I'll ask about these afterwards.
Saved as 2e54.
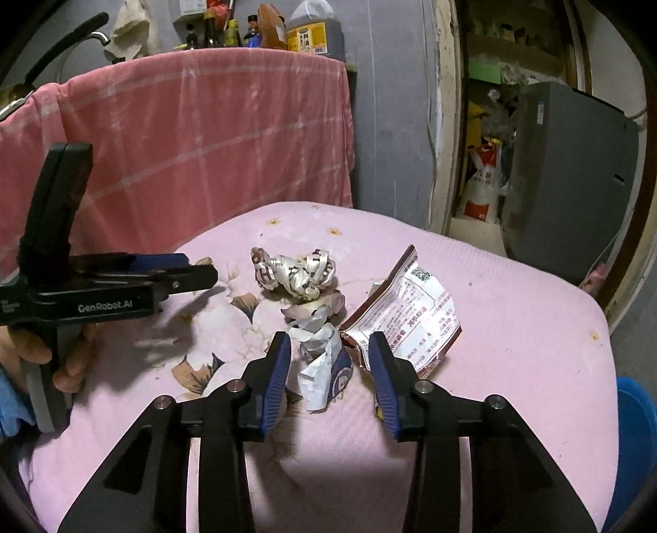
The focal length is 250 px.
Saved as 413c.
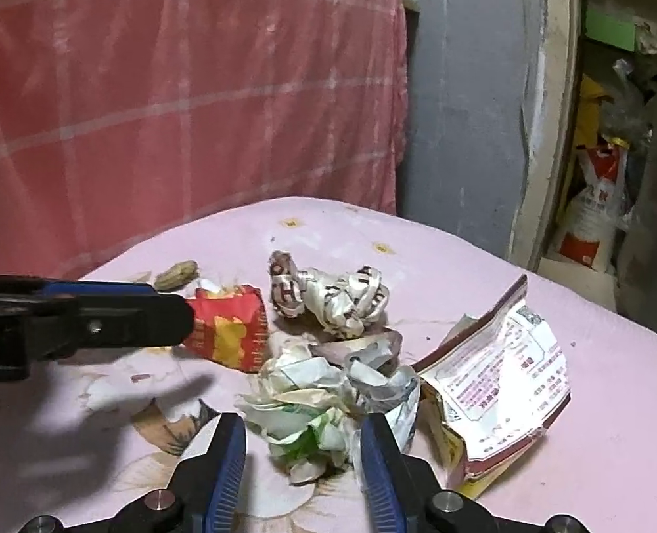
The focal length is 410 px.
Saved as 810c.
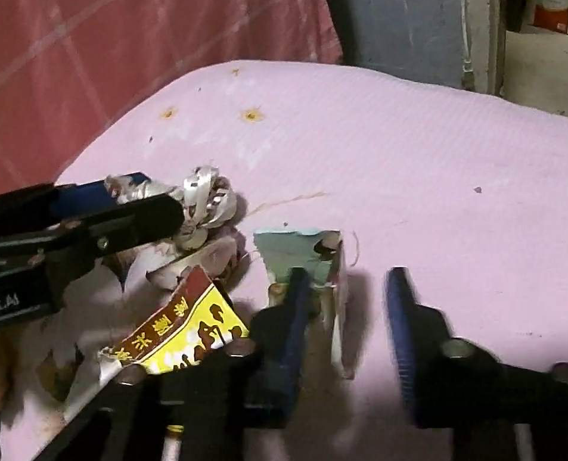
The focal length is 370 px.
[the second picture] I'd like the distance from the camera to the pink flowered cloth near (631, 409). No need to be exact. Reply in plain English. Estimated at 154 millimetres.
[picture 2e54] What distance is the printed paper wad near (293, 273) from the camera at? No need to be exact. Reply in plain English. Somewhere near 174 millimetres.
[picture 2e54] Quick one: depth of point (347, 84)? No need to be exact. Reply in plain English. I'd estimate 458 millimetres.
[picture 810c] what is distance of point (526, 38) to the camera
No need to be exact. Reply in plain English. The depth is 988 millimetres.
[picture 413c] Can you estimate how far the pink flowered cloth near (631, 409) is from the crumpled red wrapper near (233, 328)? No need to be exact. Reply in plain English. Somewhere around 202 millimetres.
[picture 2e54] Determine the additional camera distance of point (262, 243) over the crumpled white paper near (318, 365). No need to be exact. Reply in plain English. Depth difference is 134 millimetres.
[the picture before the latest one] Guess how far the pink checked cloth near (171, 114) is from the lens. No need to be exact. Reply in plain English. 298 millimetres from the camera.
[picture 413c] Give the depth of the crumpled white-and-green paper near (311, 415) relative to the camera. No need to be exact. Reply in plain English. It's 122 millimetres away.
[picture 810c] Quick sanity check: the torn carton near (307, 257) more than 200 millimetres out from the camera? no
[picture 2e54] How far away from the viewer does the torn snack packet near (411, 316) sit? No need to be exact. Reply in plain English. About 123 millimetres.
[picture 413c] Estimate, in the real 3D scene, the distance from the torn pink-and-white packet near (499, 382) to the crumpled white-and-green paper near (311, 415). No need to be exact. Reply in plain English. Looks like 70 millimetres.
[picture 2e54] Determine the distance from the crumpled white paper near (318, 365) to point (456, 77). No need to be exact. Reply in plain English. ~648 millimetres
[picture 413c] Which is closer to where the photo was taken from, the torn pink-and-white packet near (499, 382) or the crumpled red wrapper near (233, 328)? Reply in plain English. the torn pink-and-white packet
